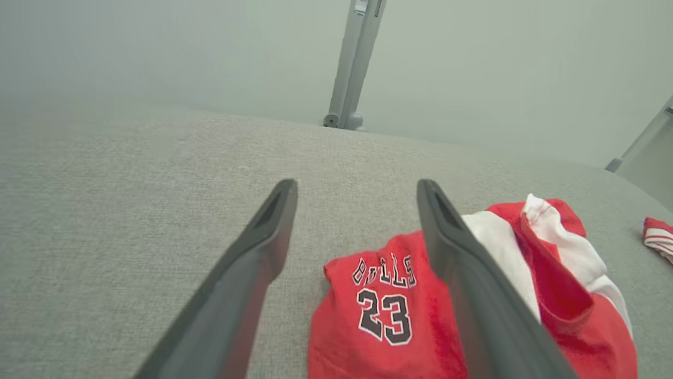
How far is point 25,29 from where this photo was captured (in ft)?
1.79

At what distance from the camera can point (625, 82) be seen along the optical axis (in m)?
0.77

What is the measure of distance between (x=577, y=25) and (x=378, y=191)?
28.95 inches

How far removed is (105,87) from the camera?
2.090ft

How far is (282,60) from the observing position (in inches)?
25.14

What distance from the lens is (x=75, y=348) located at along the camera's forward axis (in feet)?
0.55

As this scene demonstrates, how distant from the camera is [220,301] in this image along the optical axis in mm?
65

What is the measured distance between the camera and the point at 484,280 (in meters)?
0.07

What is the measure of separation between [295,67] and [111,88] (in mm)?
396

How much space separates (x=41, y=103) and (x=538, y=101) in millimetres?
999

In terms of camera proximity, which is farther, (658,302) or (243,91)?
(243,91)

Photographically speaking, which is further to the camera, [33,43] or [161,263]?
[33,43]

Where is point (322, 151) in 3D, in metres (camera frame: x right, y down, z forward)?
(-0.016, -0.046, 0.357)

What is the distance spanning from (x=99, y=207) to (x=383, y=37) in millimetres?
602

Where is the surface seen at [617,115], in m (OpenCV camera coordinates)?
(0.847, -0.221, 0.843)

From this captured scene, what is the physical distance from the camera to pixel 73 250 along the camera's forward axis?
0.20 m

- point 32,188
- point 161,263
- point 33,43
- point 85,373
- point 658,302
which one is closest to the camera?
point 85,373

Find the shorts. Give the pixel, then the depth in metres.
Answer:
(386, 326), 0.175 metres
